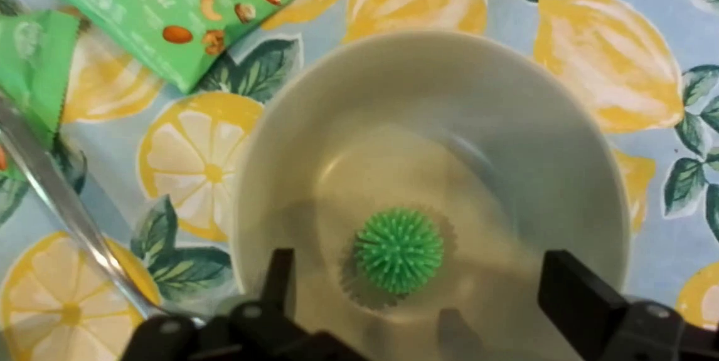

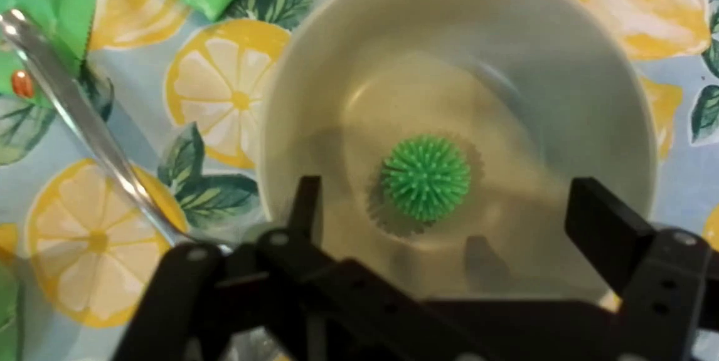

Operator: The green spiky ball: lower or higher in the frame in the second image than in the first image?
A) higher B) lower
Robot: A) higher
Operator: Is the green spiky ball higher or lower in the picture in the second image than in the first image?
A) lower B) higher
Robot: B) higher
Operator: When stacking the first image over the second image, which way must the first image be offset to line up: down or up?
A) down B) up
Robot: B) up
